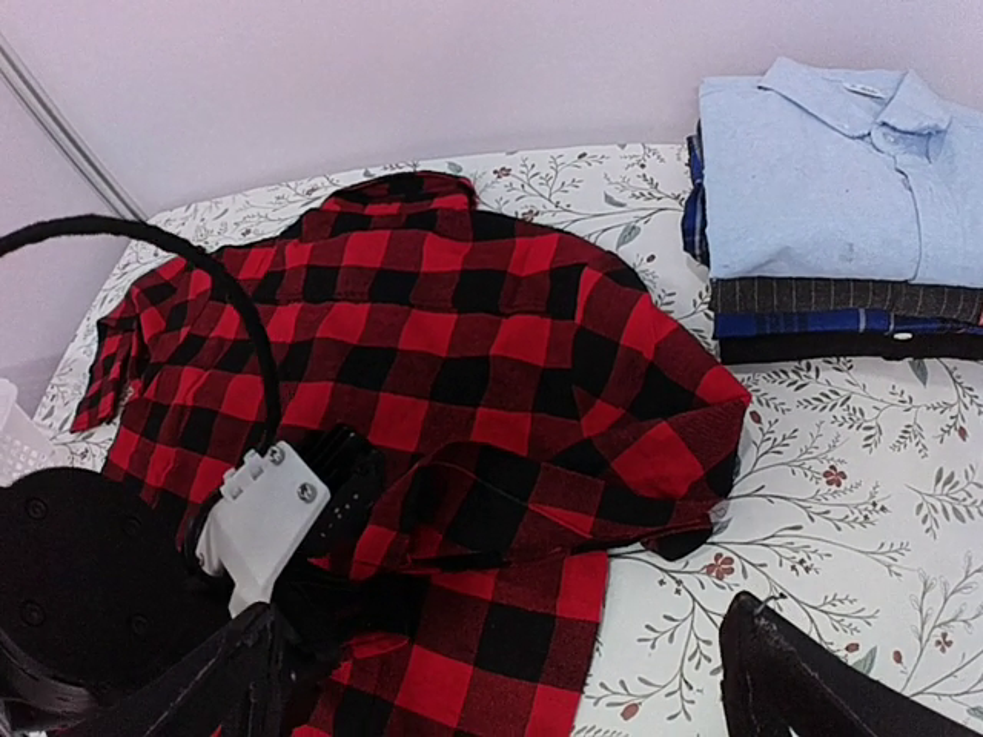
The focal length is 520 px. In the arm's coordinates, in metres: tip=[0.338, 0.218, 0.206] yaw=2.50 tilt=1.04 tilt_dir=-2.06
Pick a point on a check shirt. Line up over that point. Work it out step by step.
Check shirt: at (547, 418)
Going straight down, the gripper lands at: (591, 654)
Offset right in the image ≈ -0.015 m
Offset up in the image ≈ 0.146 m
Image right, in the arm's axes = (cos(yaw), sin(yaw)) = (cos(2.50), sin(2.50)) = (-0.801, 0.598)
Image up, in the arm's axes = (-sin(yaw), cos(yaw)) = (-0.598, -0.801)
Move = offset right × image right + offset up × image up = -0.015 × (-0.801, 0.598) + 0.146 × (-0.598, -0.801) = (-0.075, -0.126) m
Target = tip + move = (0.338, 0.218) + (-0.075, -0.126) = (0.263, 0.092) m
Length of the move = √((-0.075)² + (-0.126)²) = 0.147 m
Already lined up (within 0.02 m)? 0.147 ≥ 0.02, so no
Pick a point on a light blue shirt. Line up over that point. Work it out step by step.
Light blue shirt: at (845, 175)
Going straight down, the gripper lands at: (591, 654)
Offset right in the image ≈ 0.186 m
Offset up in the image ≈ 0.212 m
Image right, in the arm's axes = (cos(yaw), sin(yaw)) = (cos(2.50), sin(2.50)) = (-0.801, 0.598)
Image up, in the arm's axes = (-sin(yaw), cos(yaw)) = (-0.598, -0.801)
Move = offset right × image right + offset up × image up = 0.186 × (-0.801, 0.598) + 0.212 × (-0.598, -0.801) = (-0.276, -0.059) m
Target = tip + move = (0.338, 0.218) + (-0.276, -0.059) = (0.062, 0.159) m
Length of the move = √((-0.276)² + (-0.059)²) = 0.282 m
Already lined up (within 0.02 m)? 0.282 ≥ 0.02, so no
